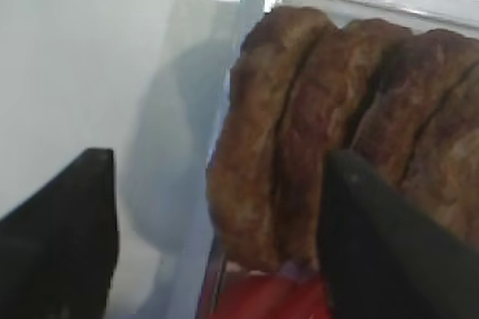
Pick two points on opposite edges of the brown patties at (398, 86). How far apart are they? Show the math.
Real size ≈ 2.3 cm
Opposite edges: (378, 72), (435, 112)
Size in pixels = √((435 − 378)² + (112 − 72)²) = 70 px
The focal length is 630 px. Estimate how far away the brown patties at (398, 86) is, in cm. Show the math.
Depth = focal length × real size / size in pixels = 630 × 2.3 / 70 = 20.7 cm
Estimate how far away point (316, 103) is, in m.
0.19
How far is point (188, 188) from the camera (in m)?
0.26
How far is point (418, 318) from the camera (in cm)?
6.9
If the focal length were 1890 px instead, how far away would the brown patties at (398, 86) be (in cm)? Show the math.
Depth = focal length × real size / size in pixels = 1890 × 2.3 / 70 = 62.1 cm
